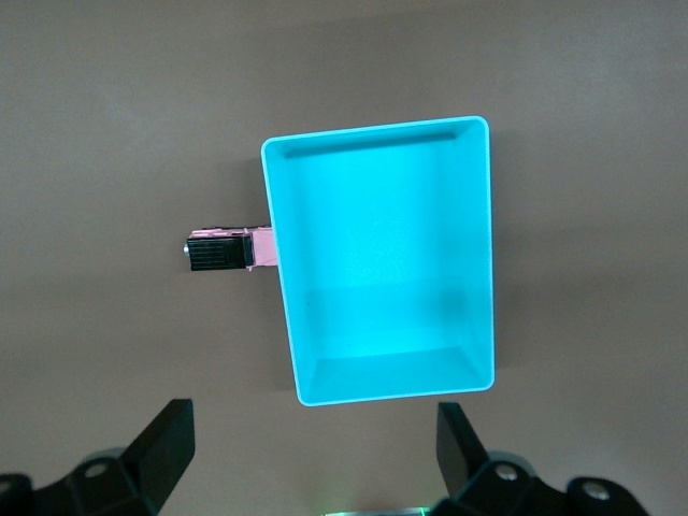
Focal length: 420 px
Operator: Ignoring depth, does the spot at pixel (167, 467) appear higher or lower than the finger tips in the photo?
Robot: lower
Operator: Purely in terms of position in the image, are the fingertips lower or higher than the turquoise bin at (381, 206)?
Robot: lower
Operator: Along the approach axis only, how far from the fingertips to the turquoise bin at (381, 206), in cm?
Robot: about 39.1 centimeters
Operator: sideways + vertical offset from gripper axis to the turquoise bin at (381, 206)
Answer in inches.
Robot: right by 2.3 inches, then up by 3.3 inches
